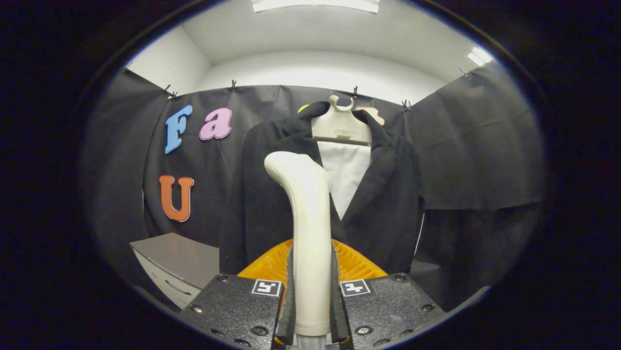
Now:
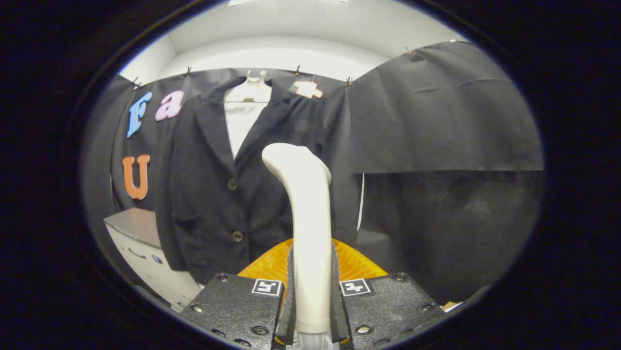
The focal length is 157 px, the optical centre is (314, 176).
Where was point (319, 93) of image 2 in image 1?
[382, 121]
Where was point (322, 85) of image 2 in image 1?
[382, 111]
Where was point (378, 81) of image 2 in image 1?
[442, 109]
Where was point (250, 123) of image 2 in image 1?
[356, 170]
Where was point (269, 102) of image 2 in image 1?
[373, 146]
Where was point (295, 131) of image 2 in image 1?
[404, 183]
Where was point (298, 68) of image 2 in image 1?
[355, 90]
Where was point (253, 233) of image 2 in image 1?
hidden
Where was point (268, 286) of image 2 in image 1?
on the gripper
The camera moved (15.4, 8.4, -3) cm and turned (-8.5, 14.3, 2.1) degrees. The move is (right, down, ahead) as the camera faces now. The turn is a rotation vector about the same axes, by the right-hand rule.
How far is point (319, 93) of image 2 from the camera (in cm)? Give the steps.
In image 1: (382, 121)
Lens distortion: too large to triangulate
Depth: about 85.5 cm
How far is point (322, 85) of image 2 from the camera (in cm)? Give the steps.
In image 1: (382, 111)
Lens distortion: too large to triangulate
Depth: about 86.9 cm
